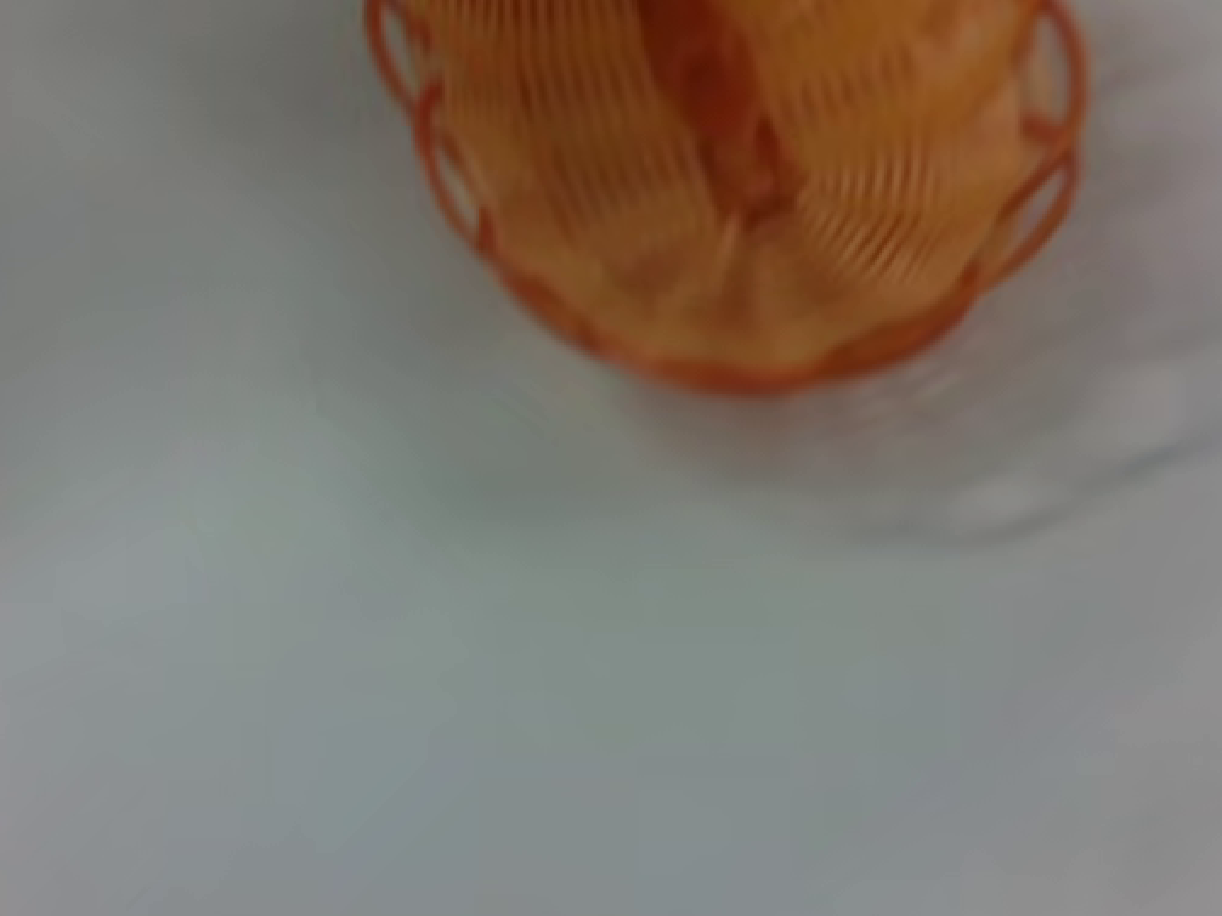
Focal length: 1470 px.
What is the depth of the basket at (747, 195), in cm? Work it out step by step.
Actual size ~ 13.0 cm
Edge pixels: (436, 198), (1072, 198)
Apparent size = 1072 - 436 = 636 px
Distance = focal length * actual size / apparent size = 1470 * 13.0 / 636 = 30.0 cm
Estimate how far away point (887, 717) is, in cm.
26.8
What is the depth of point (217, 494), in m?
0.311
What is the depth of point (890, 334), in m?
0.281
